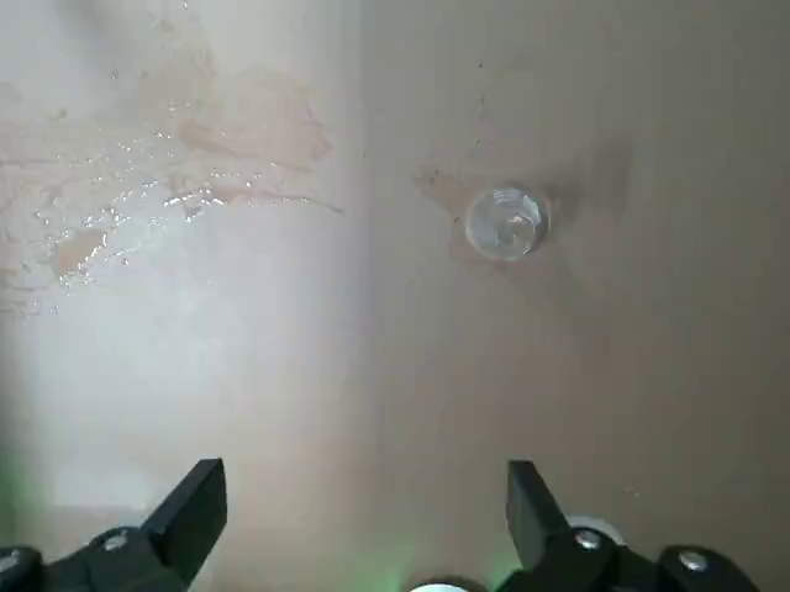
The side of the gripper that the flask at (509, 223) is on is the right.
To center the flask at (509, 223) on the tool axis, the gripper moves 14 centimeters right and 9 centimeters up.
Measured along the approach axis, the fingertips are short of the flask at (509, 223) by 41 centimeters.
